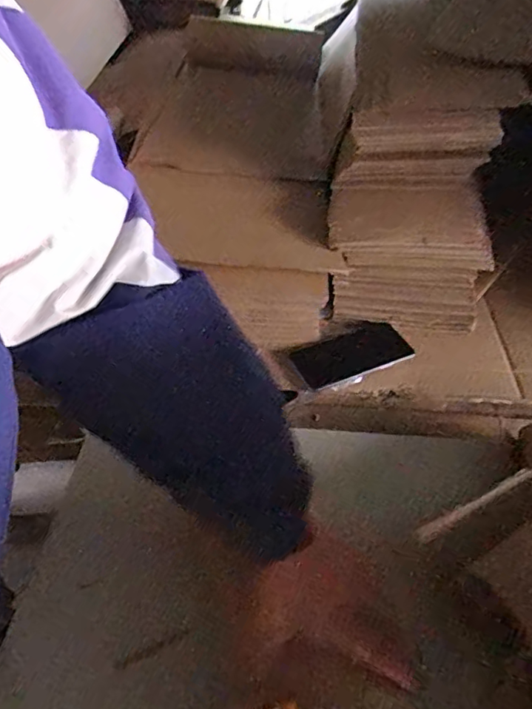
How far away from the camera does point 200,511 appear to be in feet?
1.23

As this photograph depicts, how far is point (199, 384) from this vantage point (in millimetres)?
367

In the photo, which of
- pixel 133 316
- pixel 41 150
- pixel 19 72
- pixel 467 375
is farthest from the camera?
pixel 467 375

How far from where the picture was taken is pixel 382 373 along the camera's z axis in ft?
2.47

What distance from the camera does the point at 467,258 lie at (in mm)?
784

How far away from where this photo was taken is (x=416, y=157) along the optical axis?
0.86 meters

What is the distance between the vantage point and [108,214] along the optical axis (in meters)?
0.28

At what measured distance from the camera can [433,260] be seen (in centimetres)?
79.3

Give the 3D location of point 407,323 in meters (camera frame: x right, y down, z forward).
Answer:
(0.213, -0.047, 0.821)

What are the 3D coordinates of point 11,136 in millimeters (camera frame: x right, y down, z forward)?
(-108, -92, 228)

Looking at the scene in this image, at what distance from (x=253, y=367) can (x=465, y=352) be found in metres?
0.52

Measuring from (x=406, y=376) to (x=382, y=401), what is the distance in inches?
2.01

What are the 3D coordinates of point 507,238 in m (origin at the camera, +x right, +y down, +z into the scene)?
(0.432, -0.207, 0.975)

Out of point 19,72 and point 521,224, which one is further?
point 521,224

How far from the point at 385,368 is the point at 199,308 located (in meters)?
0.46

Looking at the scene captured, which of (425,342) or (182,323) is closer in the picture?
(182,323)

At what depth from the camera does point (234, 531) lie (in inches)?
14.69

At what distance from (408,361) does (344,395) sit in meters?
0.12

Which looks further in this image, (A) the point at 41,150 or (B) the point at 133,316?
(B) the point at 133,316

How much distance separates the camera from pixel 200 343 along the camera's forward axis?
0.36 m

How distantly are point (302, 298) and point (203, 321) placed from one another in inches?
17.21

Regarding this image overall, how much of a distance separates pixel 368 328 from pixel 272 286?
15.7 centimetres

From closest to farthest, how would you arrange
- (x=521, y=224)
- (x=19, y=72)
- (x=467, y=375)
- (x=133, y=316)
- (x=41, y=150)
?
(x=19, y=72), (x=41, y=150), (x=133, y=316), (x=467, y=375), (x=521, y=224)
